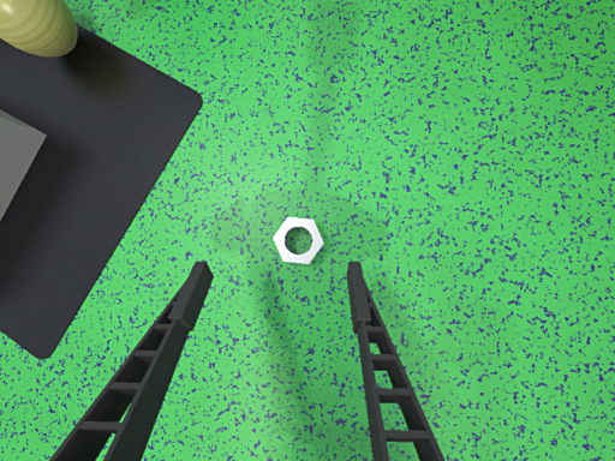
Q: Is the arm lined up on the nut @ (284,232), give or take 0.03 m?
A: Yes.
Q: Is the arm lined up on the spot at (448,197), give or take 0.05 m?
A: No.
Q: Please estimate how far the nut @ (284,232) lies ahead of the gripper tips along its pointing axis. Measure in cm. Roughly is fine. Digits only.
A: 4
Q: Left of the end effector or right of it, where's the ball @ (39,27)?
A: left
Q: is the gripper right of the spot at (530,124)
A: No.
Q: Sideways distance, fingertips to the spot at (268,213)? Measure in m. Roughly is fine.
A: left: 0.02
